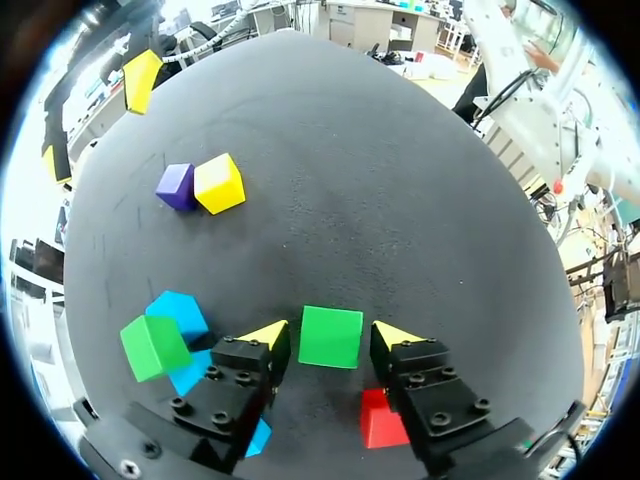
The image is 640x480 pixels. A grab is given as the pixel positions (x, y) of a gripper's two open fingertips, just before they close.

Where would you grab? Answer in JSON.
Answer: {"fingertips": [[200, 208], [251, 183]]}

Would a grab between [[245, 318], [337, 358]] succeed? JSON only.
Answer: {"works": false, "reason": "finger_hits_object"}

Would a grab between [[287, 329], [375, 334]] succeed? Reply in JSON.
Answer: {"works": true}

